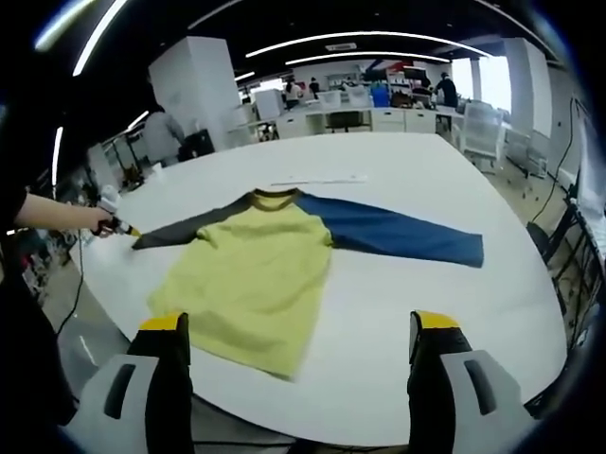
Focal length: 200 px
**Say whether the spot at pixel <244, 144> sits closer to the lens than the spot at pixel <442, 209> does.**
no

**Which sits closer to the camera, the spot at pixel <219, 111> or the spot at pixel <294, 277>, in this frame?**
spot at pixel <294, 277>

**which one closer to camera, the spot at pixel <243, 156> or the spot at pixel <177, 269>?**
spot at pixel <177, 269>

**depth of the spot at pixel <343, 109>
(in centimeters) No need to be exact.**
202

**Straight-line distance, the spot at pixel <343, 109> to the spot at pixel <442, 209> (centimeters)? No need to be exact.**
213

